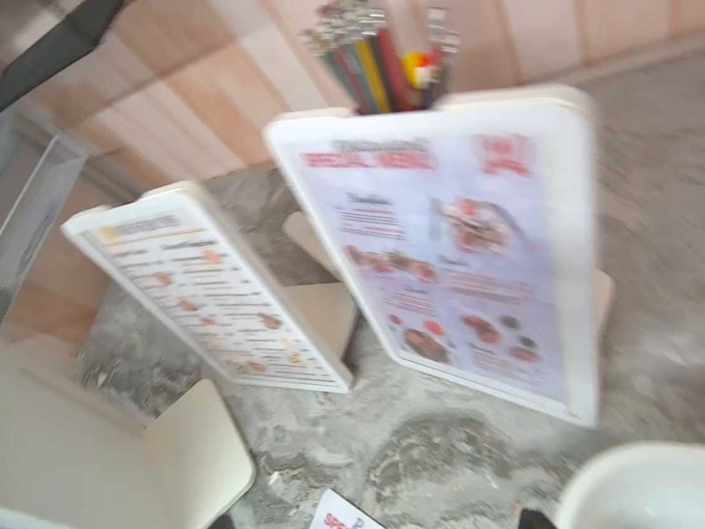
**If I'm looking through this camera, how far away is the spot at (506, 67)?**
44.6 cm

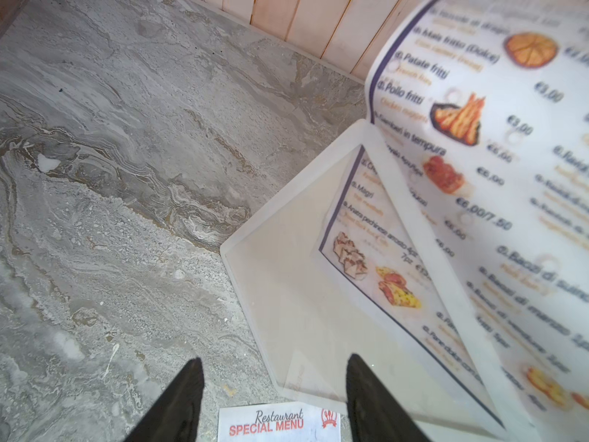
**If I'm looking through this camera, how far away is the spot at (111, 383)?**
21.6 cm

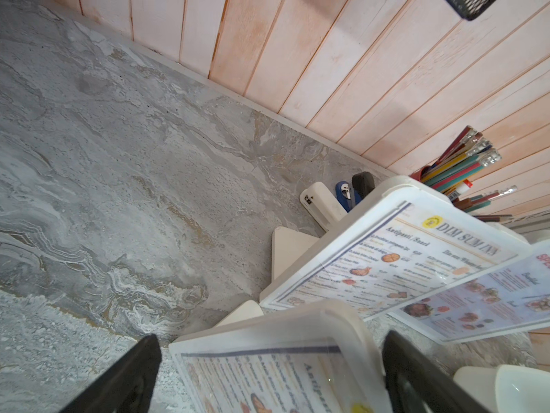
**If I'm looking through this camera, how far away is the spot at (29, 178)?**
22.9 cm

